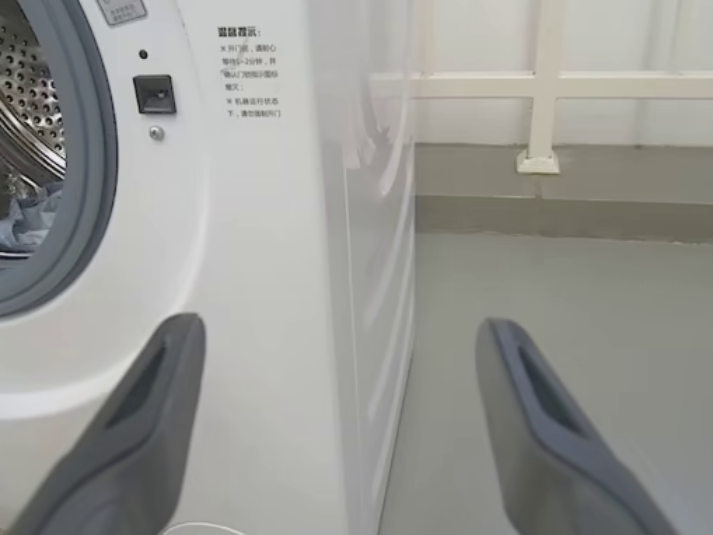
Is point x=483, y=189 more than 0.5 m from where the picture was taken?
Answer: yes
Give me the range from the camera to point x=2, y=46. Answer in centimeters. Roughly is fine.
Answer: 69 cm
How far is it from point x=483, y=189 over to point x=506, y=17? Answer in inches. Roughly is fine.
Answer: 11 in
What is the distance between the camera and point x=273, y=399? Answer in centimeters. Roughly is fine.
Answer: 43 cm
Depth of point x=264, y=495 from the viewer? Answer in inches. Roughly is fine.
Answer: 19 in
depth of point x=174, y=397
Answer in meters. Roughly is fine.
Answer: 0.08 m
